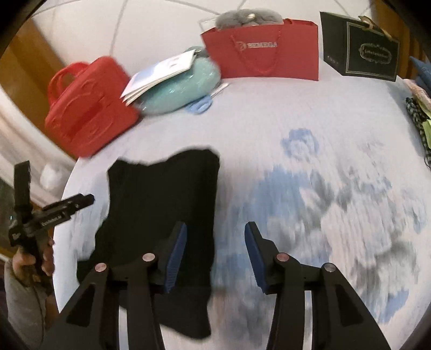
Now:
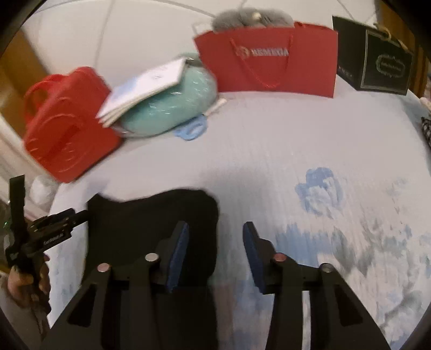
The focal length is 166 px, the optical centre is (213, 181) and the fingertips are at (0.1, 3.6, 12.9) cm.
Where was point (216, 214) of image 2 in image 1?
[217, 169]
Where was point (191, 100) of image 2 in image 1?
[200, 83]
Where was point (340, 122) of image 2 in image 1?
[321, 98]
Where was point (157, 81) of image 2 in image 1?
[171, 68]
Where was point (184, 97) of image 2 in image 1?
[194, 81]
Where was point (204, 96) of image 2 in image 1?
[210, 79]
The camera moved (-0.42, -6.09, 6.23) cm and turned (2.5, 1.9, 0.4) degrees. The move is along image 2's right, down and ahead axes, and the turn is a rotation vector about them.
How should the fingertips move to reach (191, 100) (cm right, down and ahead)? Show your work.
Match in image 1: (200, 83)
Lens distortion: too large to triangulate
Depth ≈ 26.2 cm
Right of the camera ≈ -3.8 cm
Down from the camera ≈ -14.1 cm
Offset = (right, down, depth) - fingertips = (-3.8, -14.1, 26.2) - (0.1, 3.6, 12.9) = (-3.9, -17.7, 13.3) cm
If I closed now, would that point be between the fingertips? no
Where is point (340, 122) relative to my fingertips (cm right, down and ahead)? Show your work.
Match in image 1: (321, 98)
Lens distortion: too large to triangulate
Depth ≈ 21.0 cm
Right of the camera ≈ 21.8 cm
Down from the camera ≈ -10.2 cm
Offset = (right, down, depth) - fingertips = (21.8, -10.2, 21.0) - (0.1, 3.6, 12.9) = (21.7, -13.8, 8.1) cm
If I closed now, would that point be between the fingertips? no
